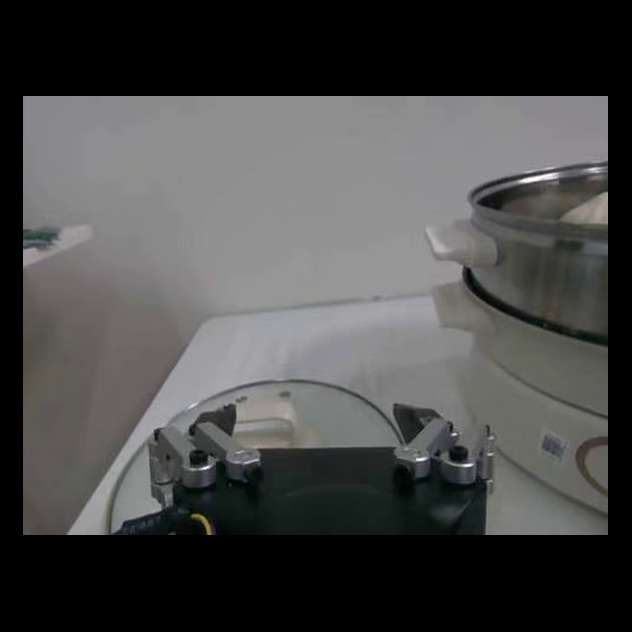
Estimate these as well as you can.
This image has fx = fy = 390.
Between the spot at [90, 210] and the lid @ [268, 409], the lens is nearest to the lid @ [268, 409].
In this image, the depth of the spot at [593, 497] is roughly 288 mm.
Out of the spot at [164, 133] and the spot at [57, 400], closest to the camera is the spot at [164, 133].
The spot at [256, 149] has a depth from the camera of 620 mm.
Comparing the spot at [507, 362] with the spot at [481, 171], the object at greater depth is the spot at [481, 171].
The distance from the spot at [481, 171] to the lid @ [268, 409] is 517 mm.
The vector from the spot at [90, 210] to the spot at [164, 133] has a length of 191 mm.
